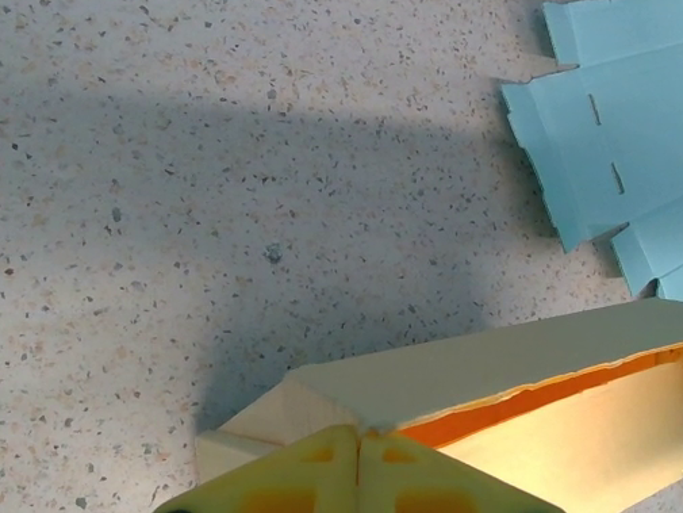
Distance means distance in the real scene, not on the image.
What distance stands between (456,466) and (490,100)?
25.3 cm

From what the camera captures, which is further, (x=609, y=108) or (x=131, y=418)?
(x=609, y=108)

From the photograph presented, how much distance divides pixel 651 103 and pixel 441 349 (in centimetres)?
30.6

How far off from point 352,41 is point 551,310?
178 mm

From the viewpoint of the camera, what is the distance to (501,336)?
0.150m

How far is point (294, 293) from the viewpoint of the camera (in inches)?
9.03

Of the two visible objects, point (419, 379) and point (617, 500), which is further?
point (617, 500)

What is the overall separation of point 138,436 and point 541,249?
0.222 metres

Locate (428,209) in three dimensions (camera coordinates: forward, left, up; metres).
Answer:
(0.264, -0.043, 0.024)

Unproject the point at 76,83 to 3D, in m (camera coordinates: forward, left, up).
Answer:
(0.204, 0.102, 0.066)

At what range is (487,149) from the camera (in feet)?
0.934

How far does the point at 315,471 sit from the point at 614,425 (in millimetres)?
117

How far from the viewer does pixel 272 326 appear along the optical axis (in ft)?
0.733

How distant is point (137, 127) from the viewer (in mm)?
211

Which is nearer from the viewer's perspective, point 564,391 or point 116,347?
point 564,391

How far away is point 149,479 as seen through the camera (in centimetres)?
19.7

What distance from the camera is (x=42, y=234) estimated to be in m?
0.192

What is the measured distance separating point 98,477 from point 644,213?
333mm

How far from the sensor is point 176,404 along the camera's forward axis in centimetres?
20.4

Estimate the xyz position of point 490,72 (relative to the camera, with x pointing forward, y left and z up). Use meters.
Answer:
(0.292, -0.083, 0.102)

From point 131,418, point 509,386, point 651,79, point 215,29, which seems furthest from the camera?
point 651,79

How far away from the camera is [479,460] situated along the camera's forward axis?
0.417 feet

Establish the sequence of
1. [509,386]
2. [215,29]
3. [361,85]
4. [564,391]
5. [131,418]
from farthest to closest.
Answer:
[361,85]
[215,29]
[131,418]
[564,391]
[509,386]
